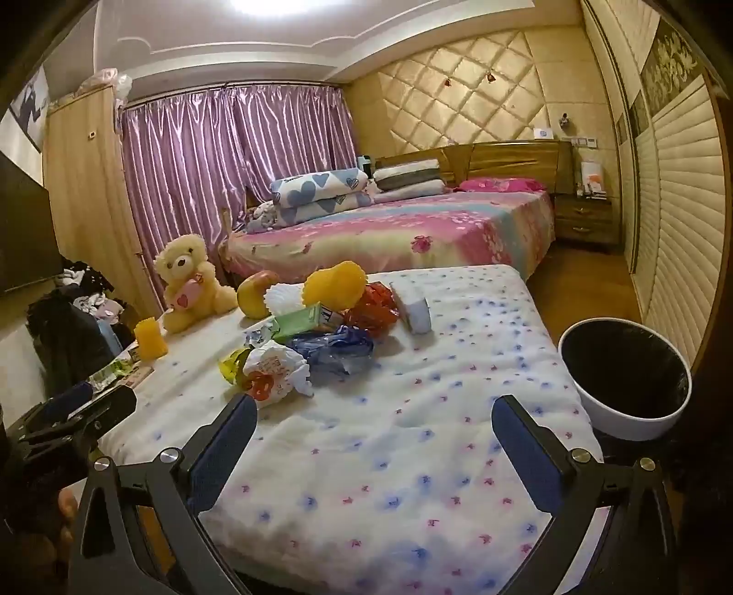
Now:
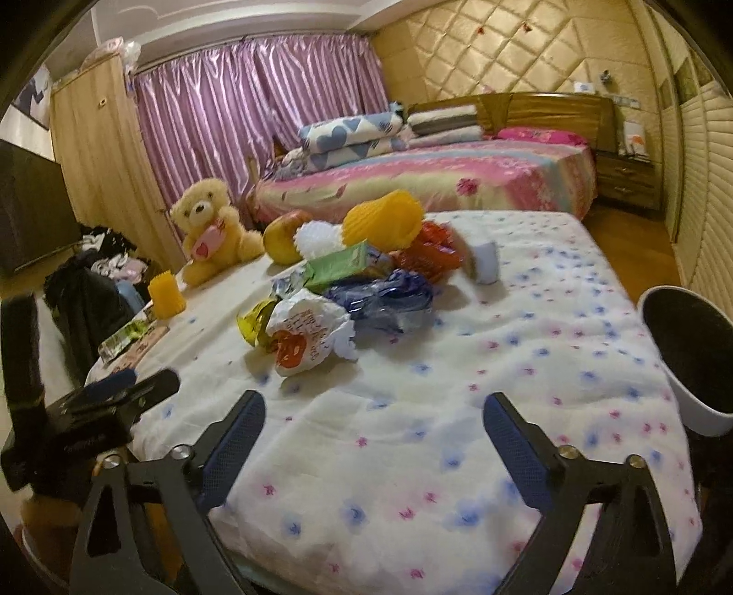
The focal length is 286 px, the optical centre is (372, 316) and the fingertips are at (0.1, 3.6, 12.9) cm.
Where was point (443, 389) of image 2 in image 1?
[376, 414]
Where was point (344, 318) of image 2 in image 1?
[302, 362]
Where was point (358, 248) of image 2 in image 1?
[314, 308]
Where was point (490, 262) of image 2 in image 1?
[423, 316]
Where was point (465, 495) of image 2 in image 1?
[390, 487]
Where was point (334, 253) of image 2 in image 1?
[296, 312]
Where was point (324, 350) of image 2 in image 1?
[287, 386]
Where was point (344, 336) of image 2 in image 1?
[302, 376]
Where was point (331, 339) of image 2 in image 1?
[292, 378]
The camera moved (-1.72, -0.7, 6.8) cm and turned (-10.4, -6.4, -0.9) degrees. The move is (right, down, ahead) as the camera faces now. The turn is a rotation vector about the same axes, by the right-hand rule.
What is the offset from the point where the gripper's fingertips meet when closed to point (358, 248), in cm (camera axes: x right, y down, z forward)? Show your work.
In image 1: (314, 308)
Lens distortion: small
Without the rotation = (314, 308) rotated by (10.4, 6.4, 0.9) degrees = (346, 255)
Shift in x = 346 − 358 = -12 px
Pixels from centre = 346 − 372 = -26 px
Depth = (focal length × move right − pixels from centre × move ahead) ÷ shift = (286 × (-1.72) − (-26) × 6.8) ÷ (-12) = (-491.92 − (-176.8)) ÷ (-12) = -315.12 ÷ (-12) = 26.3 cm
Right of the camera = (x − centre x) × depth ÷ focal length = (358 − 372) × 26.3 ÷ 286 = -1.3 cm
Down from the camera = (y − centre y) × depth ÷ focal length = (248 − 316) × 26.3 ÷ 286 = -6.3 cm
Offset = (right, down, depth) − fingertips = (-1.3, -6.3, 26.3) − (0.1, 3.6, 12.9) = (-1.4, -9.9, 13.4) cm
Between the fingers? no
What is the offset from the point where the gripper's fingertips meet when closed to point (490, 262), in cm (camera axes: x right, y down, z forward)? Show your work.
In image 1: (423, 316)
Lens distortion: too large to triangulate
Depth ≈ 25.4 cm
Right of the camera ≈ 11.4 cm
Down from the camera ≈ -5.2 cm
Offset = (right, down, depth) − fingertips = (11.4, -5.2, 25.4) − (0.1, 3.6, 12.9) = (11.3, -8.8, 12.5) cm
Between the fingers? no
